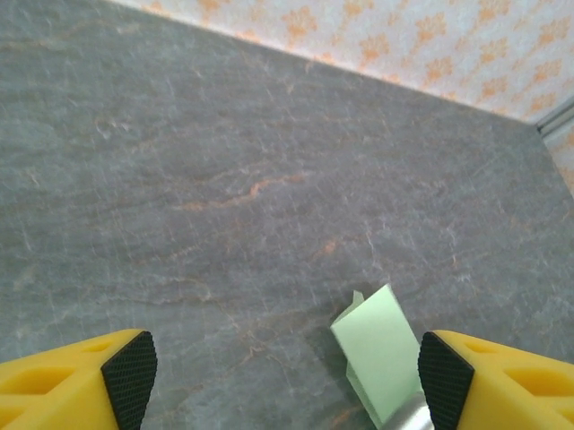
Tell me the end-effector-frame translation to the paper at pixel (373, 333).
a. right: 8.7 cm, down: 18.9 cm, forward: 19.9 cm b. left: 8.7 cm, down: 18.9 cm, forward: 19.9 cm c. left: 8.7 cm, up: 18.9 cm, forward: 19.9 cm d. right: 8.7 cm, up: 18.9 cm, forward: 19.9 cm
a
